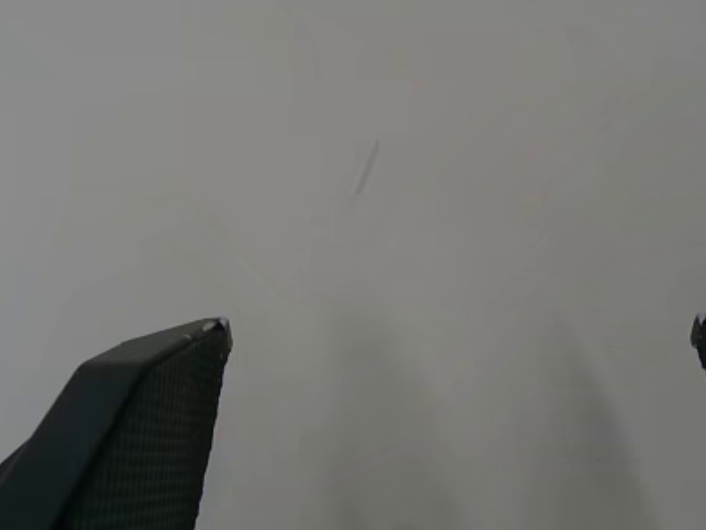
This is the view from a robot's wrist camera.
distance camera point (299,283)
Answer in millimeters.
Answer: It's about 157 mm away.
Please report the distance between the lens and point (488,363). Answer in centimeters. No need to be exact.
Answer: Roughly 14 cm from the viewpoint.
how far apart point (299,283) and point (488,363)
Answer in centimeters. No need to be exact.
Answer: I'd say 5 cm.
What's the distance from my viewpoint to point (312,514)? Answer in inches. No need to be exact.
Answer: It's about 5 in away.
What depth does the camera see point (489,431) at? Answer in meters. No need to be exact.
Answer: Depth: 0.14 m.
